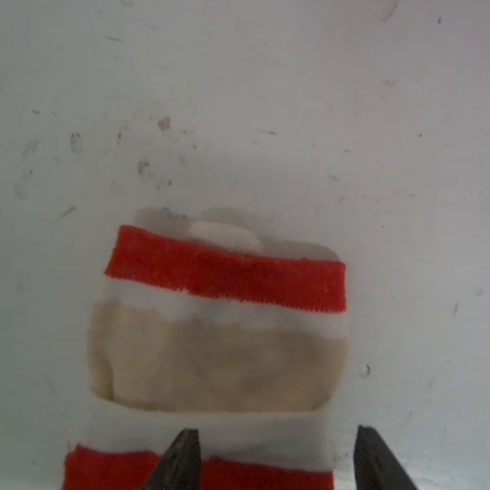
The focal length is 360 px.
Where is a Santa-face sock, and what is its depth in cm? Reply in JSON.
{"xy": [216, 341], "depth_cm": 10.7}
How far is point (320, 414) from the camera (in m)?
0.113
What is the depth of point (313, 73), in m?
0.115
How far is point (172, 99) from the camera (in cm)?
11.2
